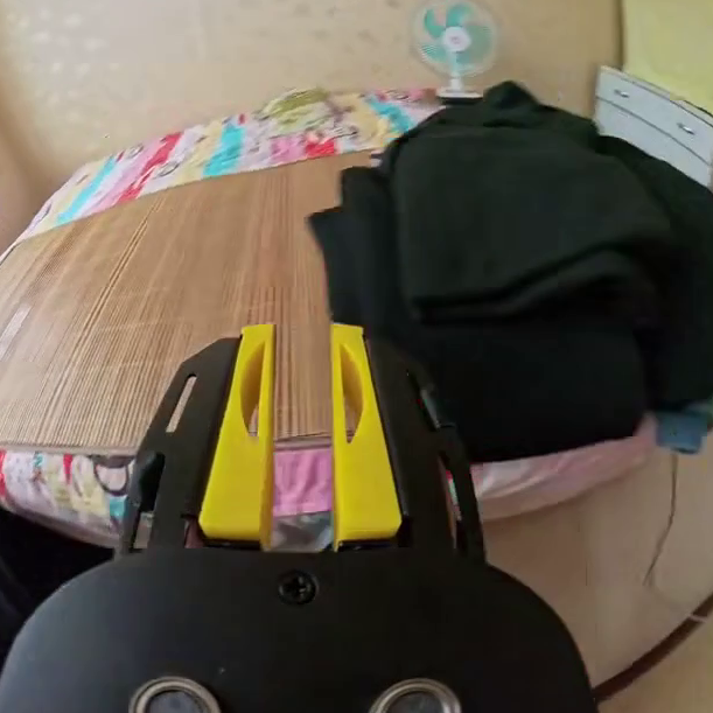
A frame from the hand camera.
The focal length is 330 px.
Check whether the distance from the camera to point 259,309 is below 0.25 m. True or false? false
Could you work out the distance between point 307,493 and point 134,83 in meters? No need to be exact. 1.79
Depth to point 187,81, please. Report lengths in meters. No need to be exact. 1.01
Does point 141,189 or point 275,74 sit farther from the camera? point 275,74
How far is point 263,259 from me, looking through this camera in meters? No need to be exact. 0.54
